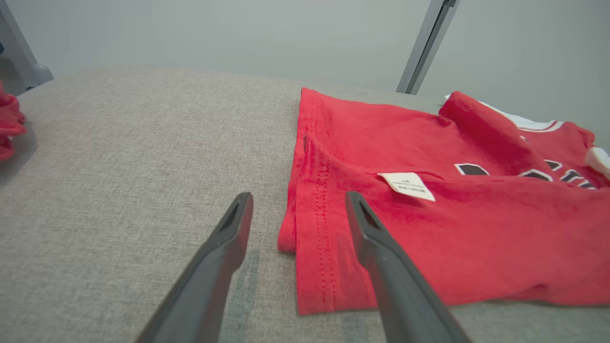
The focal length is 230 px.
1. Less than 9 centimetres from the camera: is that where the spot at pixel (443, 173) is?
no
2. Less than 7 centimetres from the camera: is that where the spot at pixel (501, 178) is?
no
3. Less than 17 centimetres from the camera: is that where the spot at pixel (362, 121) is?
no
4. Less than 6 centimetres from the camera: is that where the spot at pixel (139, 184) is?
no
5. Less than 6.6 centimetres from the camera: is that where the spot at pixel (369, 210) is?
no
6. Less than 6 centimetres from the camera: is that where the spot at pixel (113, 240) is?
no
